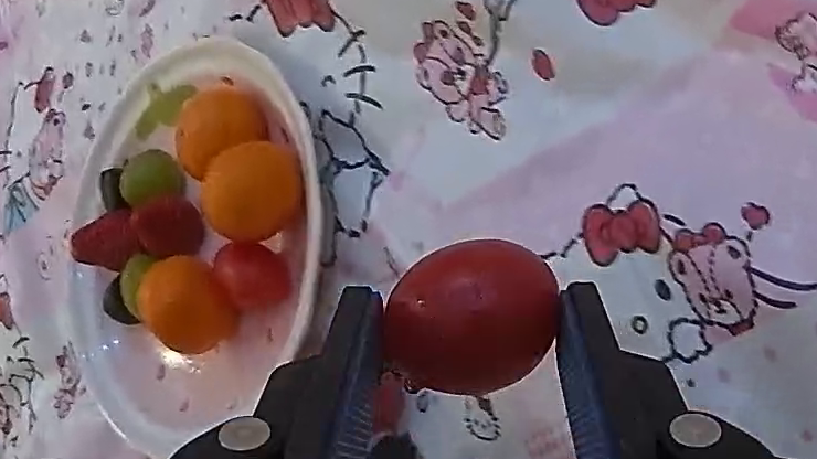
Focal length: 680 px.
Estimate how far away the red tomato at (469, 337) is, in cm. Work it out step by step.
True span ≈ 2.9 cm
Edges: (465, 394), (476, 240)
Span in the image = √((476 − 465)² + (394 − 240)²) = 154 px
Depth = focal length × true span ÷ span in the image = 680 × 2.9 ÷ 154 = 12.8 cm
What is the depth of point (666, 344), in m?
0.166
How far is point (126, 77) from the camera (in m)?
0.360
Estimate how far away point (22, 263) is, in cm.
37.6
